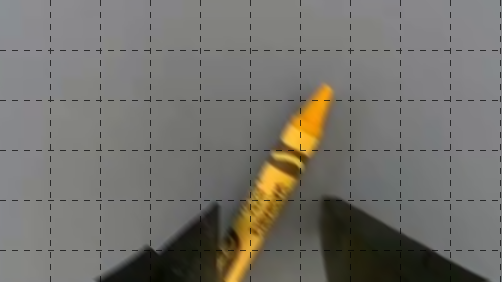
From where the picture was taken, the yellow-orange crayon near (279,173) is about 99 mm away.
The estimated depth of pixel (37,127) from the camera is 108 mm.
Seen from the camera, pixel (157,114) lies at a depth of 106 mm.
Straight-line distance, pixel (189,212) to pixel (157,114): 28 mm.
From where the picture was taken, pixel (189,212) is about 109 mm away.
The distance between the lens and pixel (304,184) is 107 mm.
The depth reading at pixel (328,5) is 102 mm.
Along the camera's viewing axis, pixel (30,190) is 110 mm out.
